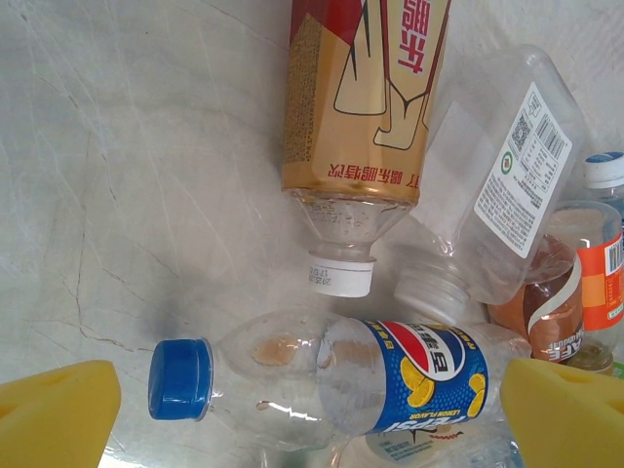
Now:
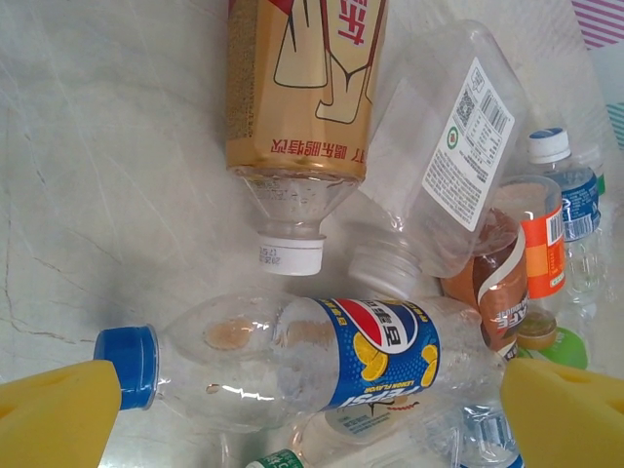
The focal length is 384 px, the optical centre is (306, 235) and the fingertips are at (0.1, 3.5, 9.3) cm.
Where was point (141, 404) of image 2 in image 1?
[194, 415]
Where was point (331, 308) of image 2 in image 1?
[378, 331]
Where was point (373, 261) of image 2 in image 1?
[420, 285]
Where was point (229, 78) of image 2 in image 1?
[288, 103]
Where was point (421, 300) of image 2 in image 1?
[468, 327]
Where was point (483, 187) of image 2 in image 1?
[536, 213]
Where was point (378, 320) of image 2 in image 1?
[425, 345]
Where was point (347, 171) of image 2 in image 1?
[402, 196]
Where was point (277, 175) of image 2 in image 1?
[333, 199]
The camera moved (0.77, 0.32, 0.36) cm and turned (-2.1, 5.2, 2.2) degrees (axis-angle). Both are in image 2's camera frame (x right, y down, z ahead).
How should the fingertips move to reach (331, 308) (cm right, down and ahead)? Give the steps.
Same point in image 1: (378, 331)
Lens distortion: small
Corrected for the turn = (378, 331) rotated by (2.1, -5.2, -2.2) degrees = (345, 313)
Disparity in x = 345 - 331 = 14 px
Pixels from centre = 345 - 306 = 39 px
Depth = (focal length * move right - pixels from centre * move ahead) / disparity = (384 * 0.77 - 39 * 0.36) / 14 = (295.68 - 14.04) / 14 = 281.64 / 14 = 20.1 cm
Right of the camera = (x - centre x) * depth / focal length = (331 - 306) * 20.1 / 384 = 1.3 cm
Down from the camera = (y - centre y) * depth / focal length = (308 - 235) * 20.1 / 384 = 3.8 cm
From the fingertips = (right, down, depth) - fingertips = (1.3, 3.8, 20.1) - (0.1, 3.5, 9.3) = (1.2, 0.3, 10.8) cm
Would closing now pinch that exact spot? no
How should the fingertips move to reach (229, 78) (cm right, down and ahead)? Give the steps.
Same point in image 1: (288, 103)
Lens distortion: small, but there's too little parallax to triangulate reliably
Estimated depth ~ 17.0 cm
Right of the camera = (x - centre x) * depth / focal length = (229 - 306) * 17.0 / 384 = -3.4 cm
Down from the camera = (y - centre y) * depth / focal length = (78 - 235) * 17.0 / 384 = -7.0 cm
From the fingertips = (right, down, depth) - fingertips = (-3.4, -7.0, 17.0) - (0.1, 3.5, 9.3) = (-3.5, -10.5, 7.7) cm
Would closing now pinch that exact spot? no
